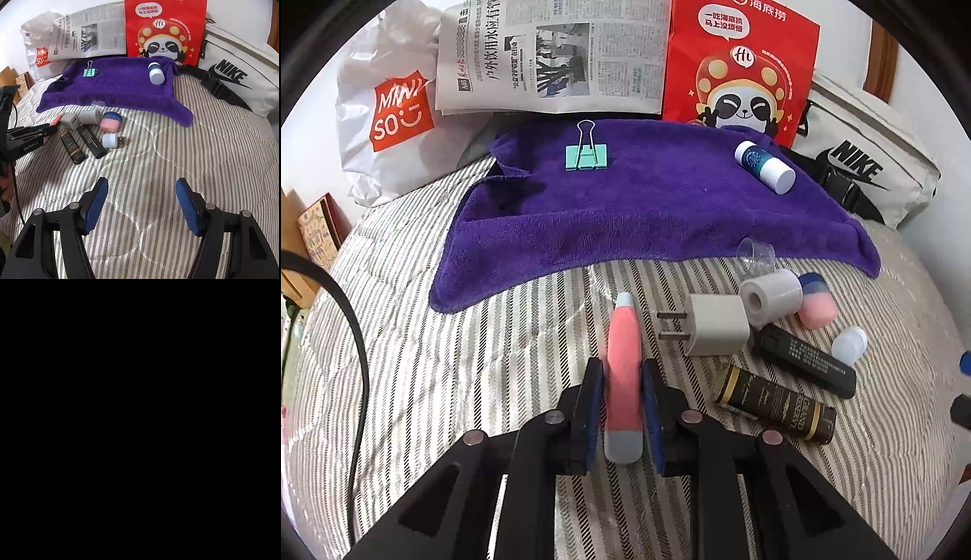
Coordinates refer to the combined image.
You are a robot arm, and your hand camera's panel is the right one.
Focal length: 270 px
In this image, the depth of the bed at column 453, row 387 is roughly twelve centimetres.
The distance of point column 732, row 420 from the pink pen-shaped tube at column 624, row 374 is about six centimetres.
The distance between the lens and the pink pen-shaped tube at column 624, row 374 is twelve centimetres.
